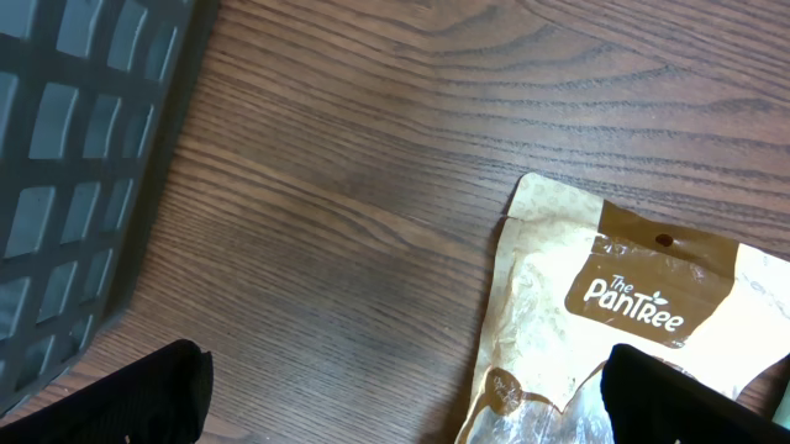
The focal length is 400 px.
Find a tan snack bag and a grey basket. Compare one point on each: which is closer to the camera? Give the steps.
Tan snack bag: pixel (610, 278), depth ≈ 20.5 cm
Grey basket: pixel (94, 53), depth ≈ 14.3 cm
Compare the depths: 14.3 < 20.5
Closer to the camera: grey basket
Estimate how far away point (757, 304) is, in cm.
20.2
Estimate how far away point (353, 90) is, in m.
0.225
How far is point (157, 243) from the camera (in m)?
0.249
